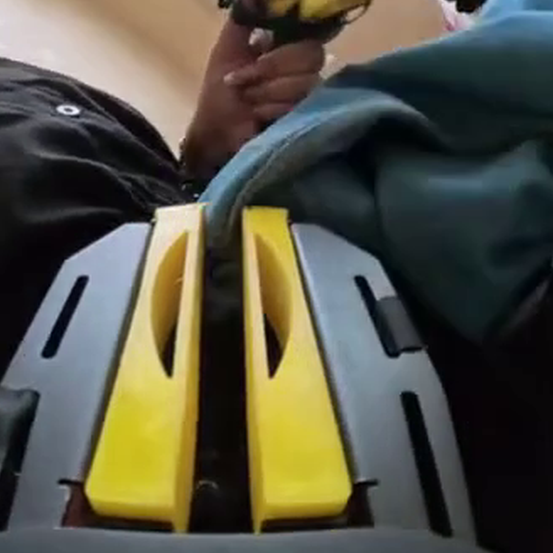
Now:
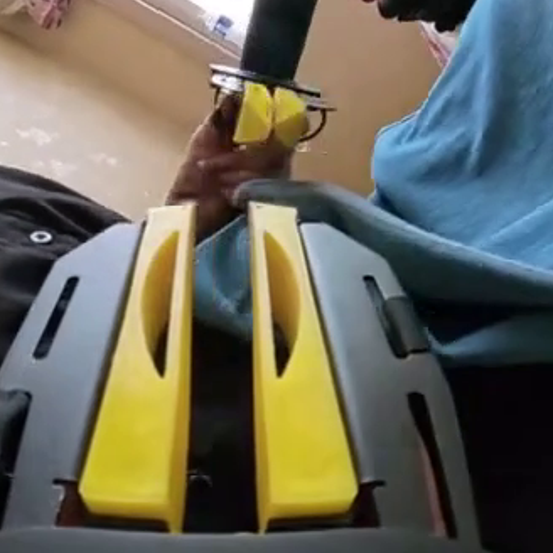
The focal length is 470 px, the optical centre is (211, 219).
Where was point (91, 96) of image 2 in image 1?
[99, 30]
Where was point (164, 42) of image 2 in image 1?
out of view
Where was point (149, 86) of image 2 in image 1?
[157, 28]
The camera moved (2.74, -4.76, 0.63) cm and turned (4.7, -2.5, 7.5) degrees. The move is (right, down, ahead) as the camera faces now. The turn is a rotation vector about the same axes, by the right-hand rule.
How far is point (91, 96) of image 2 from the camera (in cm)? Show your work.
In image 1: (99, 30)
Lens distortion: too large to triangulate
Estimated depth ≈ 162.0 cm
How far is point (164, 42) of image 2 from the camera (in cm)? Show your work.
In image 1: out of view, so can't triangulate
Estimated depth ≈ 166.9 cm
